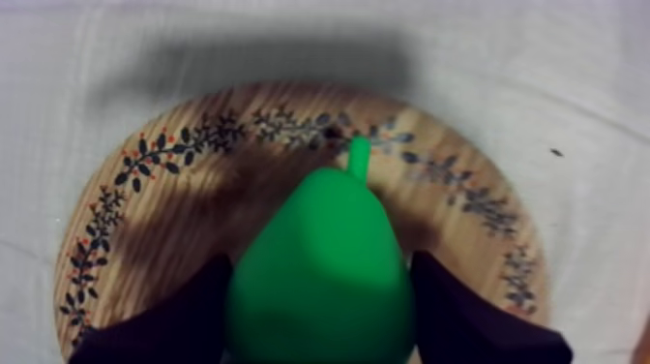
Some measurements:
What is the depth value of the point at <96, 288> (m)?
The point at <96, 288> sits about 0.178 m away.

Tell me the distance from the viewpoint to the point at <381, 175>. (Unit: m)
It's roughly 0.185 m from the lens.

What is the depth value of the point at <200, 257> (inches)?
The camera is 7.3 in from the point at <200, 257>.

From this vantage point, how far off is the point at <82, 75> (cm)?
I'd estimate 17.4 cm.

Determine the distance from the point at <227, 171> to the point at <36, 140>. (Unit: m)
roughly 0.130 m

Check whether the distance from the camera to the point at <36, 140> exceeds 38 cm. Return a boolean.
false

